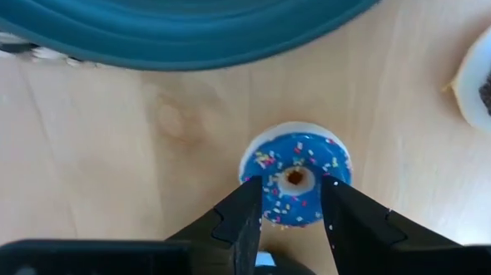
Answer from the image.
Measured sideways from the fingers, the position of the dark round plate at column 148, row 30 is 49 millimeters left.
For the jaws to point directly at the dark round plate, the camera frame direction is up.
